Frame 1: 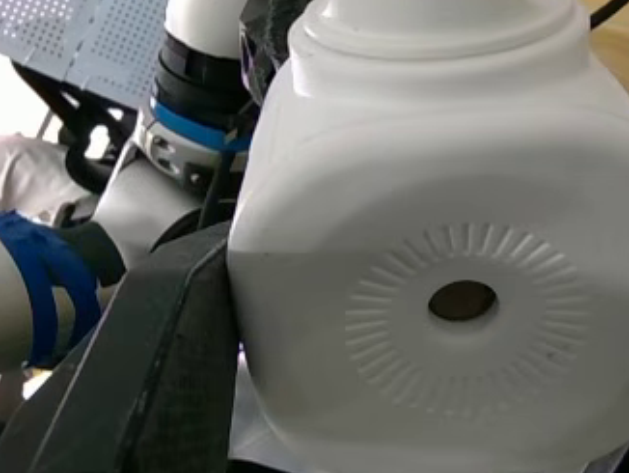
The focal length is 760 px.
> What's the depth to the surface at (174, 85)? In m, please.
0.339 metres.
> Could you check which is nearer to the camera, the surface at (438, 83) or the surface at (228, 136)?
The surface at (438, 83).
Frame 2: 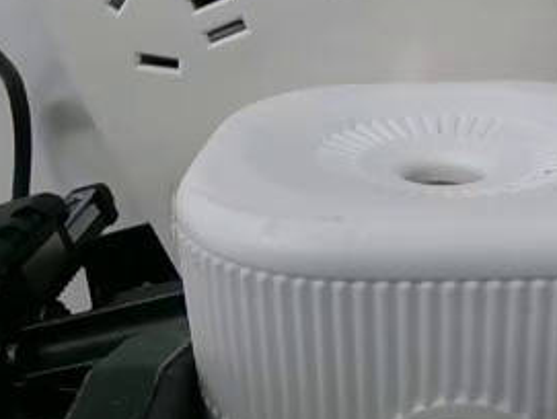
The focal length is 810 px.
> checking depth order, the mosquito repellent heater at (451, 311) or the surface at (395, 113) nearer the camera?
The mosquito repellent heater at (451, 311).
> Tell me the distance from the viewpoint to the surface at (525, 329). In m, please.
0.066 metres.
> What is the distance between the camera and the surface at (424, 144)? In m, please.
0.091 metres.
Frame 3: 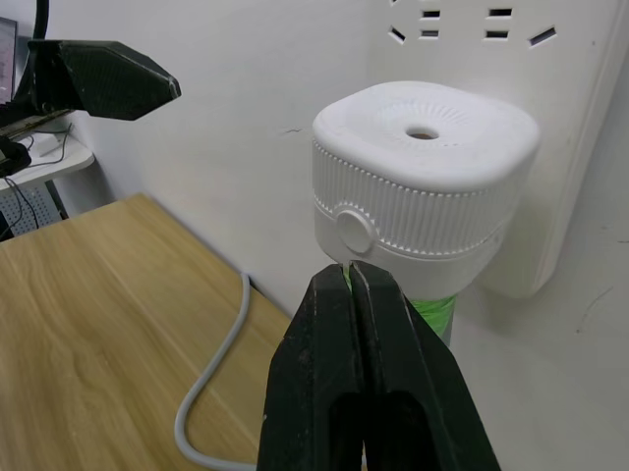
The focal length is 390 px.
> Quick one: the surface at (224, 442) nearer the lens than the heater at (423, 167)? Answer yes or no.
No.
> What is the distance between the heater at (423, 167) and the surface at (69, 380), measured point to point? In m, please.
0.362 metres.
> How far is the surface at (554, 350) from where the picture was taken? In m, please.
0.183 metres.
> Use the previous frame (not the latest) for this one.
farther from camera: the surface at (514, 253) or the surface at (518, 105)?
The surface at (518, 105).
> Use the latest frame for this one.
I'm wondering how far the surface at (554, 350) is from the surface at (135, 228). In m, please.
0.493 metres.
